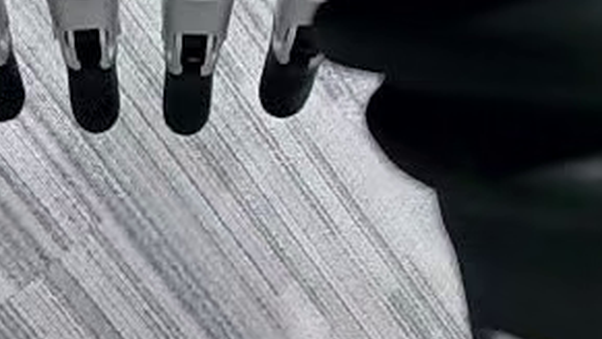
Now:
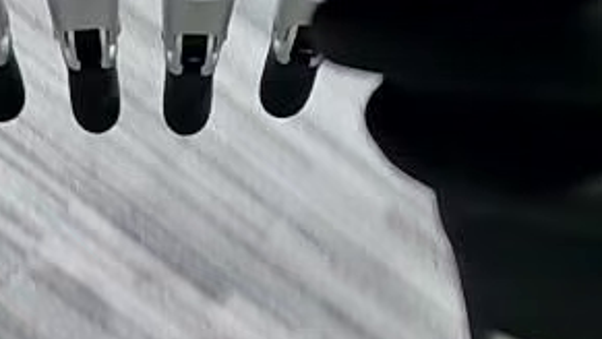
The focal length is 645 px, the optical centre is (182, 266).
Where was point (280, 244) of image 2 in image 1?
[288, 306]
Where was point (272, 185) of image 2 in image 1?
[295, 246]
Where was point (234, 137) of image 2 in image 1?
[273, 191]
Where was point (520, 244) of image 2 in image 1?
on the gripper
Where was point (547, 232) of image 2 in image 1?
on the gripper
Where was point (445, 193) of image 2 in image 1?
on the gripper
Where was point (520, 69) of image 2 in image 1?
on the gripper
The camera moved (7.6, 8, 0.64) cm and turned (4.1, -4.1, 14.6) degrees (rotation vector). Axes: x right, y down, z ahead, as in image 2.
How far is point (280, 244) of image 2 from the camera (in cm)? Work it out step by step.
Match in image 1: (288, 306)
Lens distortion: small
Without the rotation = (288, 306) rotated by (-4.1, 4.1, -14.6) degrees = (349, 318)
Parallax in y = 318 − 244 = 74 px
Pixels from centre = 318 − 266 = 52 px
Depth = (focal length × move down − pixels from centre × move ahead) ÷ parallax = (645 × 8 − 52 × 0.64) ÷ 74 = (5160 − 33.28) ÷ 74 = 5126.72 ÷ 74 = 69.3 cm
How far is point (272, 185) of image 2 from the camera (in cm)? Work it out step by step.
Match in image 1: (295, 246)
Lens distortion: small
Without the rotation = (295, 246) rotated by (-4.1, 4.1, -14.6) degrees = (340, 258)
Parallax in y = 258 − 185 = 73 px
Pixels from centre = 258 − 266 = -8 px
Depth = (focal length × move down − pixels from centre × move ahead) ÷ parallax = (645 × 8 − (-8) × 0.64) ÷ 73 = (5160 − (-5.12)) ÷ 73 = 5165.12 ÷ 73 = 70.8 cm
